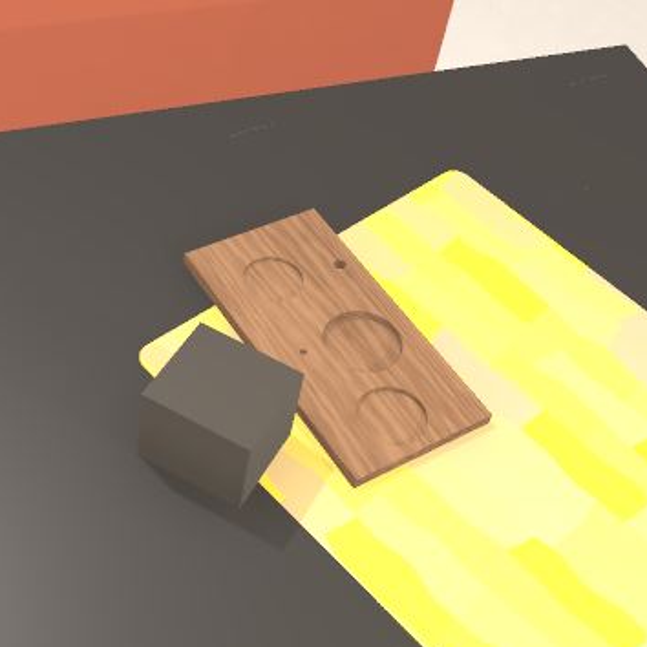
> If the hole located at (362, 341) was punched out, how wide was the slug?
2 in
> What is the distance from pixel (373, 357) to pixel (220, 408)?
6 in
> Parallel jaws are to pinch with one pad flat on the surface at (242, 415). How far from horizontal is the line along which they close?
90°
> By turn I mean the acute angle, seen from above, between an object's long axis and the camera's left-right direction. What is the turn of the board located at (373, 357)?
56°
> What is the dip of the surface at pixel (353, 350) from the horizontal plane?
0°
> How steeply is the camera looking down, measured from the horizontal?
48°
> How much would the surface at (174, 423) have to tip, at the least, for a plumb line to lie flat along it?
1°
